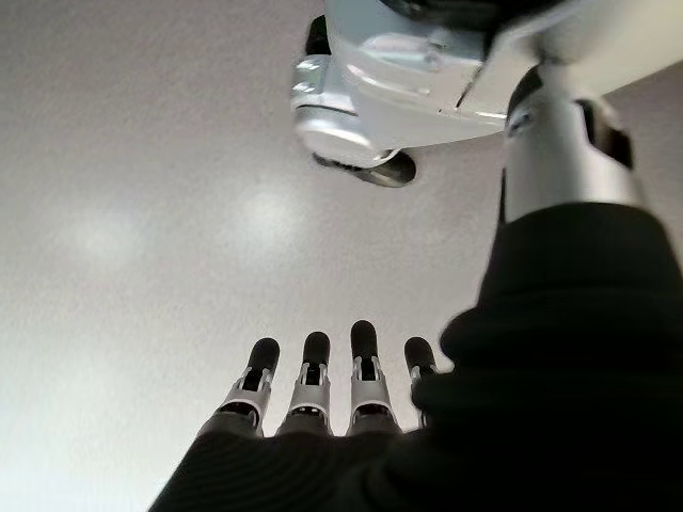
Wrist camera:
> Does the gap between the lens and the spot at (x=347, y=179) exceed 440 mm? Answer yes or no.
yes
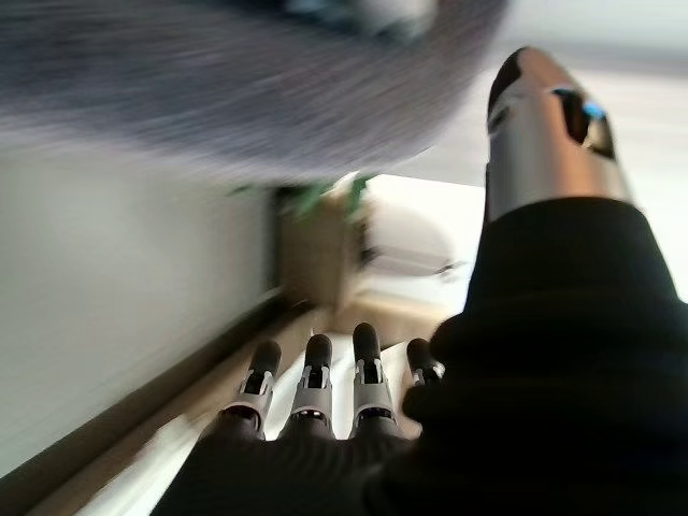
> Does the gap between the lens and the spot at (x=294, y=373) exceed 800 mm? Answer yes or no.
yes
